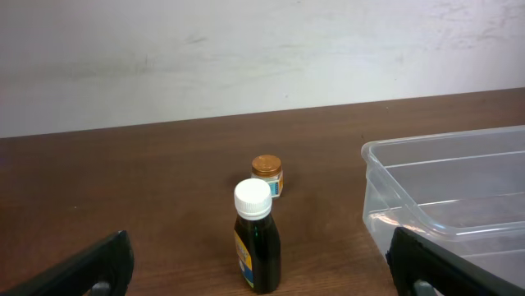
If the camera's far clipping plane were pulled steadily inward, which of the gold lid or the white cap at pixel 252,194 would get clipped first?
the gold lid
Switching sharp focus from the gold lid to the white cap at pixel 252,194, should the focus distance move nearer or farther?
nearer
